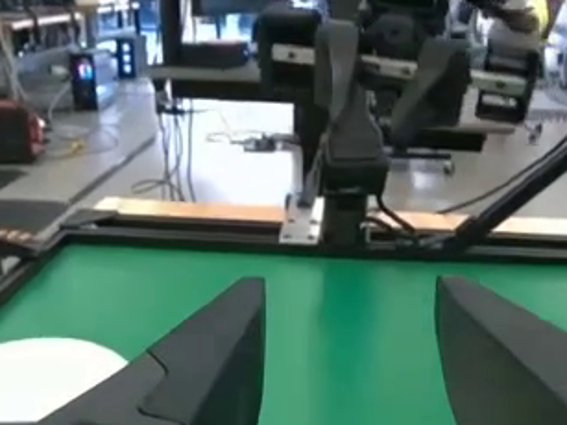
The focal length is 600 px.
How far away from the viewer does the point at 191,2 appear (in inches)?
47.63

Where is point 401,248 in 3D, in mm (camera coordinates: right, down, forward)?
(152, 46, 763)

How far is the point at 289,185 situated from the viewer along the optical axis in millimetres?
3344

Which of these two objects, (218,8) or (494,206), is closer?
(494,206)

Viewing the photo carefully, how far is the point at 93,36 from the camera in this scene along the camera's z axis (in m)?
5.372

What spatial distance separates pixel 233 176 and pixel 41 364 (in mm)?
2973

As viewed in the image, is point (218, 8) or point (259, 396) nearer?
point (259, 396)

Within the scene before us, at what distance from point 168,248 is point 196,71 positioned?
2.079ft

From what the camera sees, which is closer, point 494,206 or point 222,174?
point 494,206

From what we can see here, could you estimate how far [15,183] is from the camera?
3.619m

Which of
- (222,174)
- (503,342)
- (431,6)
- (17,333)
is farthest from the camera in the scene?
(222,174)

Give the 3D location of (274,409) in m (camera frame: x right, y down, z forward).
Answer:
(-0.007, 0.167, 0.513)

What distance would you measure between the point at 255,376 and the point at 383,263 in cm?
68.6

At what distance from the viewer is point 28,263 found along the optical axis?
73.0 centimetres

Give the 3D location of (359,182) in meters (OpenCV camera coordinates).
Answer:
(0.093, -0.038, 0.730)

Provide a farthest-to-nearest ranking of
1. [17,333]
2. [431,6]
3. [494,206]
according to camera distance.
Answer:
[494,206] > [17,333] > [431,6]

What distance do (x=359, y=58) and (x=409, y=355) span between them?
12.20 inches

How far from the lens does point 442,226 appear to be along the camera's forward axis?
822mm

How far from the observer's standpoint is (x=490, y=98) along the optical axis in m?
0.390

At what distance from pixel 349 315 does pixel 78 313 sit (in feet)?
0.957

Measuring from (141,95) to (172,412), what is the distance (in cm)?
577.7

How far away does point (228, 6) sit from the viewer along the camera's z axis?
51.69 inches

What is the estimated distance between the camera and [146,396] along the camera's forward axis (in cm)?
6.3
